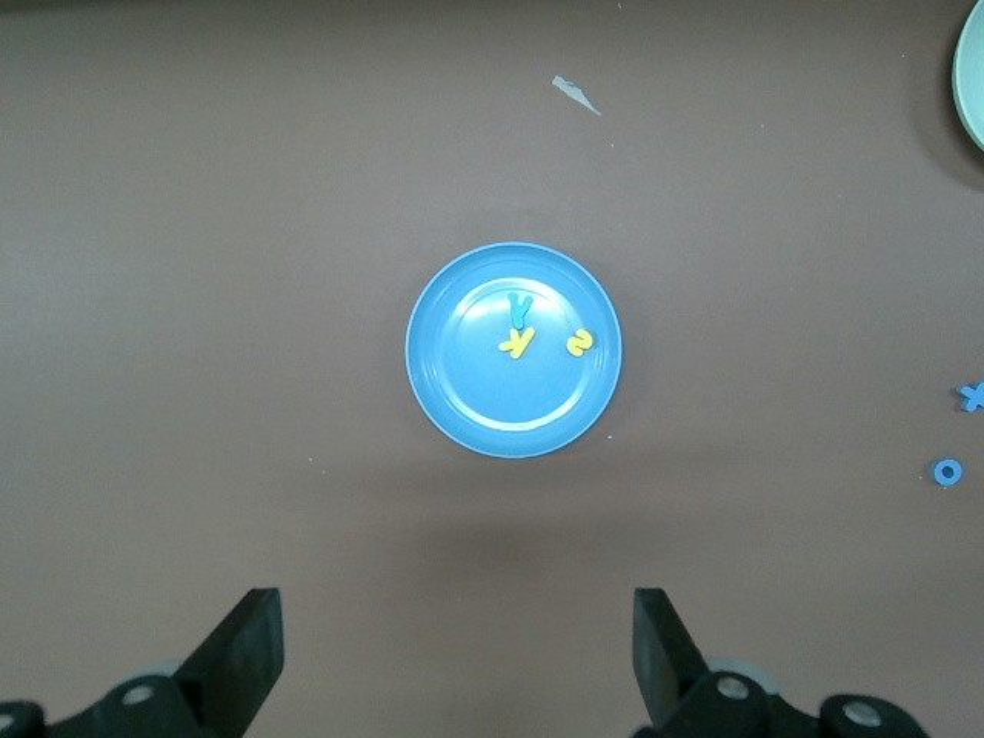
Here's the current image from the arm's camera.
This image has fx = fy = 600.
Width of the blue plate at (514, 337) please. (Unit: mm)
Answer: 195 mm
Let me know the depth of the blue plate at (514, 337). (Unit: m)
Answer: 0.555 m
